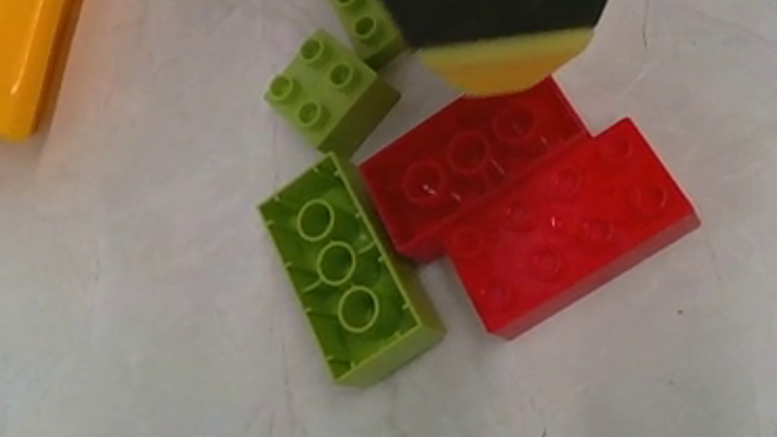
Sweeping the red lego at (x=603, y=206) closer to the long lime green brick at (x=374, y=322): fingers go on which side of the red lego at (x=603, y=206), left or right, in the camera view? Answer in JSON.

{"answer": "right"}

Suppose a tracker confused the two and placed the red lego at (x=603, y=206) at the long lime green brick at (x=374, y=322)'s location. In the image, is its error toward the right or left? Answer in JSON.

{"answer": "left"}

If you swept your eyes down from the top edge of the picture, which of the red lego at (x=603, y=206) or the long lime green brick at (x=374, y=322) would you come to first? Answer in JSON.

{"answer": "the red lego"}

